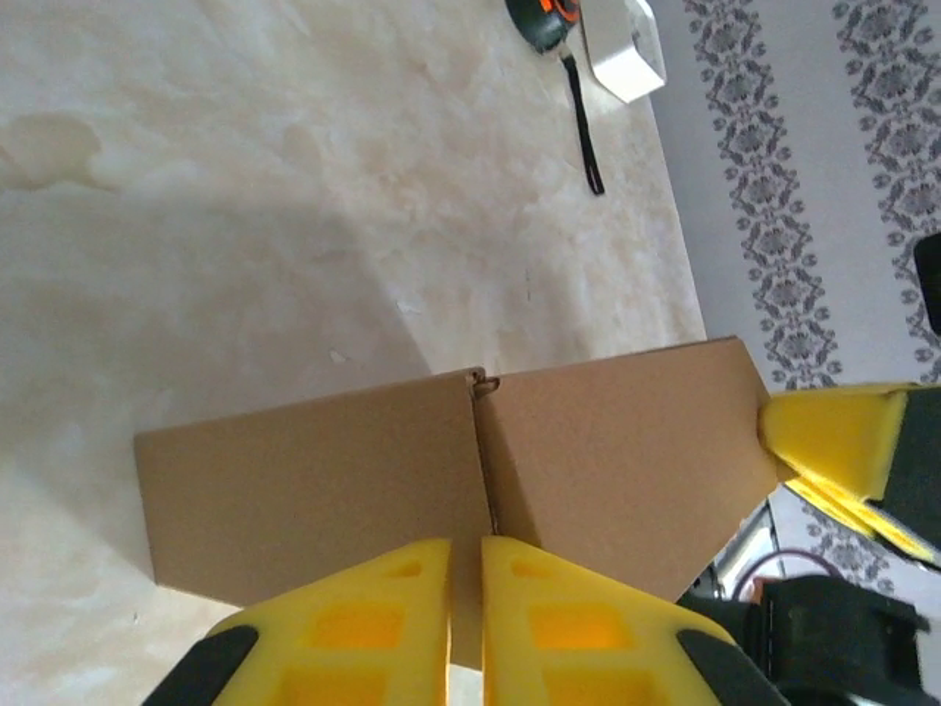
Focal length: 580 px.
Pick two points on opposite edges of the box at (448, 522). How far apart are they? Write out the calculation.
Physical size ≈ 20.7 cm
Endpoints: (157, 579), (773, 459)
Apparent size = √((773 - 157)² + (579 - 459)²) = 628 px
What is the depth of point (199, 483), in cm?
16.3
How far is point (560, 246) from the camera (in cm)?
42.7
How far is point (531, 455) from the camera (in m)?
0.095
